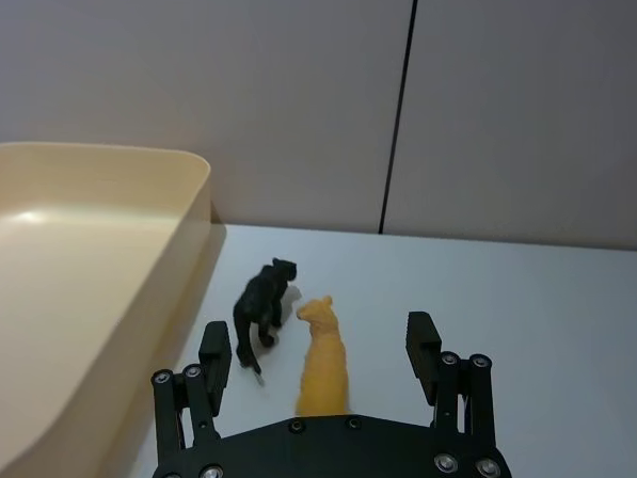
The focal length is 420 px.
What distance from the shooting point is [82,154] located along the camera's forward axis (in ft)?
1.406

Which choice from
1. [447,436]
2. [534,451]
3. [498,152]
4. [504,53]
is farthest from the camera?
[498,152]

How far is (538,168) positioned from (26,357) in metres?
0.501

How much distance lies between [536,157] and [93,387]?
442 mm

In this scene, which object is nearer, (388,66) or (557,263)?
(388,66)

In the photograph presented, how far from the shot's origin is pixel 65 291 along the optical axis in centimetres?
36.6

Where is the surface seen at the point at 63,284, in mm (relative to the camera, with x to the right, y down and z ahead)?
(-231, 41, 373)

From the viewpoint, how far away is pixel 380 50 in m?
0.385

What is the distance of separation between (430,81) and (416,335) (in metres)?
0.306

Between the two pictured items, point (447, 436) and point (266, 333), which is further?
point (266, 333)

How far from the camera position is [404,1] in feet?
1.194

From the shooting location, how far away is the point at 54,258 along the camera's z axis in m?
0.401

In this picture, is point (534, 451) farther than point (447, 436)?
Yes

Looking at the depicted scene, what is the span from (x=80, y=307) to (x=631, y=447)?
431 mm

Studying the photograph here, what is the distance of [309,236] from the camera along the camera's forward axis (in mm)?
461

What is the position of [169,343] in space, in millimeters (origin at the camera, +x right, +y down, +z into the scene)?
(-117, 81, 325)

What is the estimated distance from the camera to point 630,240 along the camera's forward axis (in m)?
0.491

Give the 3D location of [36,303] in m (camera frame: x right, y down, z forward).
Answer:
(-0.242, 0.055, 0.353)

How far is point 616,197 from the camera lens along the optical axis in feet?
1.521

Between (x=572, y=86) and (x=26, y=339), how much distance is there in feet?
1.736

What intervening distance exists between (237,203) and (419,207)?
0.204m

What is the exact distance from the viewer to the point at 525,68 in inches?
15.50

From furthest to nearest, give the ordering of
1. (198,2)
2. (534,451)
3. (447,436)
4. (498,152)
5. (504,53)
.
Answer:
(498,152) > (504,53) > (198,2) > (534,451) > (447,436)
